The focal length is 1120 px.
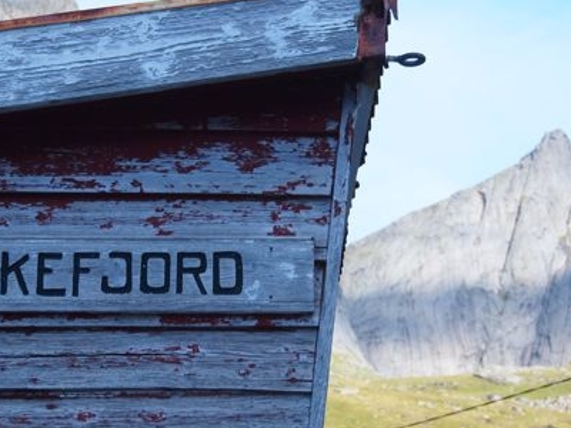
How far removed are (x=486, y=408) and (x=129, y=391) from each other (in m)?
41.2

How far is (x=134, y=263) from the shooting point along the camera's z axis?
341cm

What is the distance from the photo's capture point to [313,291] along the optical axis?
11.2 ft

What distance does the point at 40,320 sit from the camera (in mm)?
3401

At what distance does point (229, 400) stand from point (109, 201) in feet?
2.32

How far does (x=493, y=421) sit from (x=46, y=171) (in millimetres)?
36375

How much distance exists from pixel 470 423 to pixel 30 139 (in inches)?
1381

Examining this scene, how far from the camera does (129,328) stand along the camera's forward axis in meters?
3.40

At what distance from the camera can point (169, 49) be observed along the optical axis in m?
3.33

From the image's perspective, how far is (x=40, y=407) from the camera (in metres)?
3.40

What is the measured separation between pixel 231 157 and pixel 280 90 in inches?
10.1

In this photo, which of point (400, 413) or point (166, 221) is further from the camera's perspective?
point (400, 413)

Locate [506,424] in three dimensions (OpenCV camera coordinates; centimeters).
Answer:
(753, 719, 3788)

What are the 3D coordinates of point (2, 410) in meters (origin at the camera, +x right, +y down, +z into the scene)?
(-0.86, 0.59, 3.40)

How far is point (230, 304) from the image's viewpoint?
340 centimetres

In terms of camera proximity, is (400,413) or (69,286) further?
(400,413)

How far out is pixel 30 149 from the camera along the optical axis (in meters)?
3.47

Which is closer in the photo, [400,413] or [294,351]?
[294,351]

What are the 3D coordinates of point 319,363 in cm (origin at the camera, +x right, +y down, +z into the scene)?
(10, 46, 342)

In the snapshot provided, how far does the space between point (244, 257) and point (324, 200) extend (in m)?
0.30

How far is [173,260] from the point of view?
134 inches
